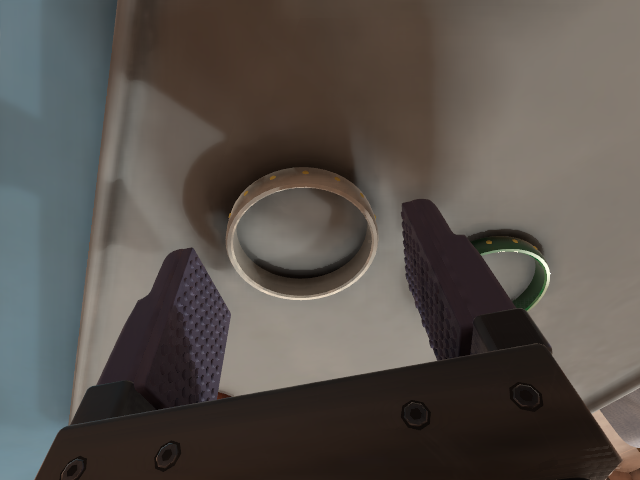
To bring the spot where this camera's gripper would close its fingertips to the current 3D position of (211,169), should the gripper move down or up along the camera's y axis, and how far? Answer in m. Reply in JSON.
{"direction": "up", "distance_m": 0.034}

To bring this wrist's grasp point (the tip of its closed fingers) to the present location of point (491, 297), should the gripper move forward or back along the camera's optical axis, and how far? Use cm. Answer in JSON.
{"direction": "back", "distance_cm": 5.2}

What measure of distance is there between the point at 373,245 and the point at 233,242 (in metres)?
0.05

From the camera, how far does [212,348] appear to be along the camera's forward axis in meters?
0.12

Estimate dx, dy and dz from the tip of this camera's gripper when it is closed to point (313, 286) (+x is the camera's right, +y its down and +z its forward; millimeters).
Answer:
(2, 12, 25)

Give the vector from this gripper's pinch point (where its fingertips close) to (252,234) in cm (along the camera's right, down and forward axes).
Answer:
(-2.3, -1.1, 1.3)

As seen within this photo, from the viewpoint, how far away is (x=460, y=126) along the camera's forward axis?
121 mm

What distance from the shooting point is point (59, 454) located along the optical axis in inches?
2.54

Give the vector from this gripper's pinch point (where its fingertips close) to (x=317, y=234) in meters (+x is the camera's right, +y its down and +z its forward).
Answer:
(0.004, -0.011, 0.015)

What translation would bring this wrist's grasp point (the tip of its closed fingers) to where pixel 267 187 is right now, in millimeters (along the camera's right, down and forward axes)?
(-13, -27, -12)

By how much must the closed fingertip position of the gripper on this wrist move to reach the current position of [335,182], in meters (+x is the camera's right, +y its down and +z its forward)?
(0.010, -0.029, -0.010)

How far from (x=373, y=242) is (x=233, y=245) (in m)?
0.05

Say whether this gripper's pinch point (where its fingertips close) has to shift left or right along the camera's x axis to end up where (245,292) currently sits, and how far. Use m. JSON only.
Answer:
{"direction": "left", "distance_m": 0.030}

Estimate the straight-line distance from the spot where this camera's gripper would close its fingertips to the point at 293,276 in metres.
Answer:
0.03

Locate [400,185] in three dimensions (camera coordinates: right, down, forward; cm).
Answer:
(3.1, -2.1, 13.4)

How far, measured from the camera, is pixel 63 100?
0.370 ft

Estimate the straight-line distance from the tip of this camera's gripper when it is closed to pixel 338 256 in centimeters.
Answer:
2.7

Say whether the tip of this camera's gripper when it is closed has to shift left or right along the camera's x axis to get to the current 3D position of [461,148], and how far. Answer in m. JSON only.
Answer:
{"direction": "right", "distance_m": 0.057}

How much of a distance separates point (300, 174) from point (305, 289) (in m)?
0.06

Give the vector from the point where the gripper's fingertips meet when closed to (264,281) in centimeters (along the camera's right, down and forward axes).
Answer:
(-1.9, 0.9, 2.0)
